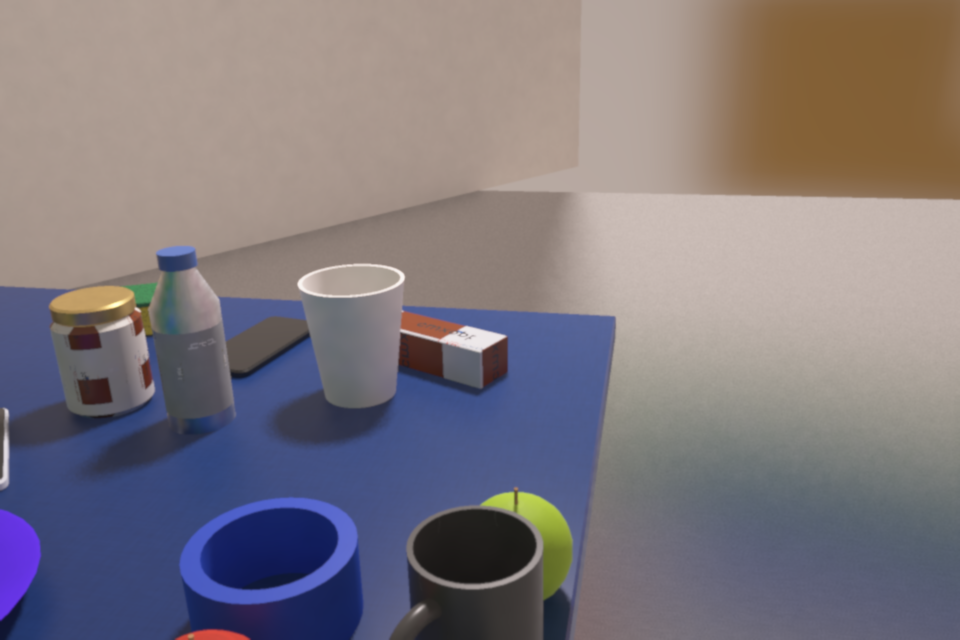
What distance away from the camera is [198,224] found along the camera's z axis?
376.4cm

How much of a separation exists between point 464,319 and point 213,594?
0.537m

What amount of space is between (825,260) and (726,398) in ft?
4.978

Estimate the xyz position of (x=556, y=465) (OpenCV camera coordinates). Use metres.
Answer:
(0.058, 0.111, 0.631)

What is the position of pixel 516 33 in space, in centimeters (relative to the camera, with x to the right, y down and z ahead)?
(22.0, -173.0, 498.4)

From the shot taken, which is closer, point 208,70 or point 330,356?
point 330,356

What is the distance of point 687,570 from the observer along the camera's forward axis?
5.355 ft

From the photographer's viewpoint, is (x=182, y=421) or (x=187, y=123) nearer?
(x=182, y=421)

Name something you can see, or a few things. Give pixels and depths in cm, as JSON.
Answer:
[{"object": "cup", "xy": [355, 331], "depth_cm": 69.4}, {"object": "bottle", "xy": [190, 346], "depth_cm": 66.4}]

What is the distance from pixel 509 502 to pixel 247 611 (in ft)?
0.501

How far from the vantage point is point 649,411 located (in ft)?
7.451

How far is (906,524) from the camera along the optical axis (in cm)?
175.8

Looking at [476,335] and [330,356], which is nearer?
[330,356]

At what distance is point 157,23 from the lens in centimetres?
342.5

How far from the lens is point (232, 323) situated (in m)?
0.935

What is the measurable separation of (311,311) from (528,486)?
239 mm

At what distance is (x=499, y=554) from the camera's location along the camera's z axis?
0.443m

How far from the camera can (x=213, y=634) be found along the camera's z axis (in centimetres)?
38.0
